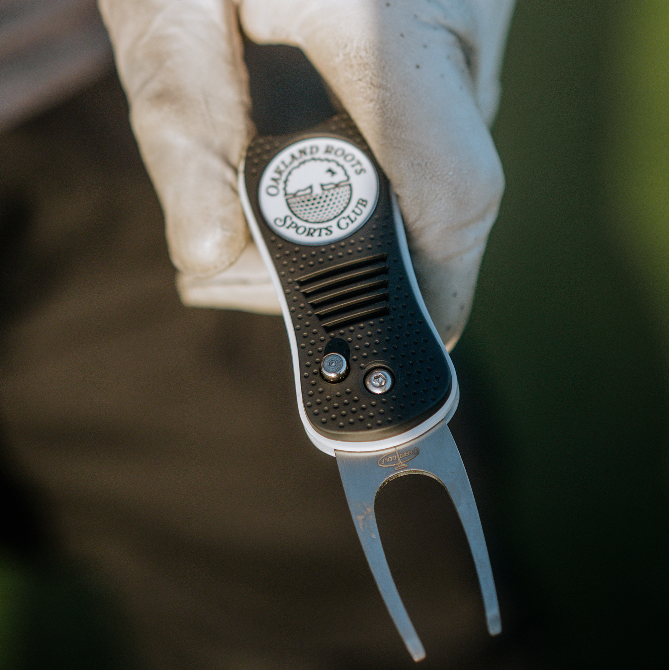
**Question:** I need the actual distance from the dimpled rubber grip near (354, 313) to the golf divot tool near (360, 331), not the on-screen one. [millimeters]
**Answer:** approximately 4 mm

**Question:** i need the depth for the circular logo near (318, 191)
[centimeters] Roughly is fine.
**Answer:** approximately 18 cm

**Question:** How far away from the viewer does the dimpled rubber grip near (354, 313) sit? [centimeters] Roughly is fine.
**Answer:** approximately 17 cm

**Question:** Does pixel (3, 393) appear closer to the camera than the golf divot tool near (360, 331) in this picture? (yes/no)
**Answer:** no

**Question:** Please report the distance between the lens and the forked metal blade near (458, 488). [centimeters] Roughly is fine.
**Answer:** approximately 16 cm

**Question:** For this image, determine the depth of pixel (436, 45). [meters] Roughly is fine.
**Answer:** approximately 0.19 m

